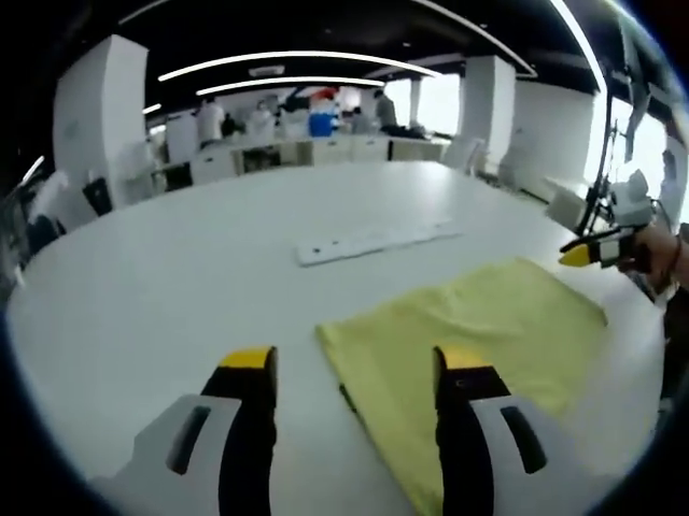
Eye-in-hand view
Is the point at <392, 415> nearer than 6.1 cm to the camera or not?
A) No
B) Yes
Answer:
A
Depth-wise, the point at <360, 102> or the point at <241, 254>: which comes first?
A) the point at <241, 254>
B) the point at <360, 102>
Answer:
A
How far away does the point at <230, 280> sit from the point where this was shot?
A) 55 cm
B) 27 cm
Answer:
B
